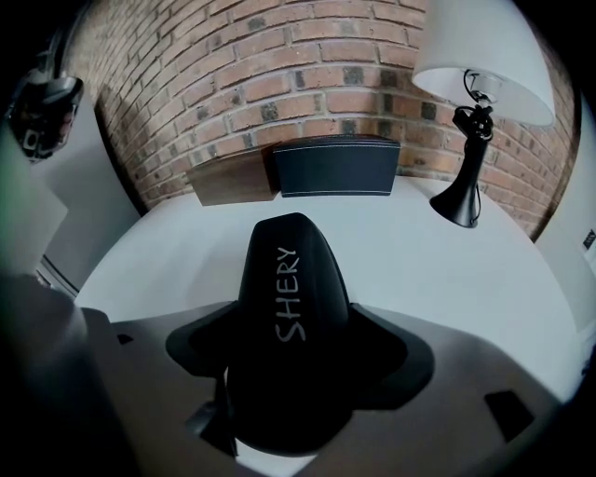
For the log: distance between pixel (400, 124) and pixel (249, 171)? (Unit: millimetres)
approximately 356 millimetres
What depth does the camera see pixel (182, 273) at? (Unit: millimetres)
approximately 170 millimetres
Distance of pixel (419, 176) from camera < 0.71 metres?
yes
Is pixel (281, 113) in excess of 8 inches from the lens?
yes
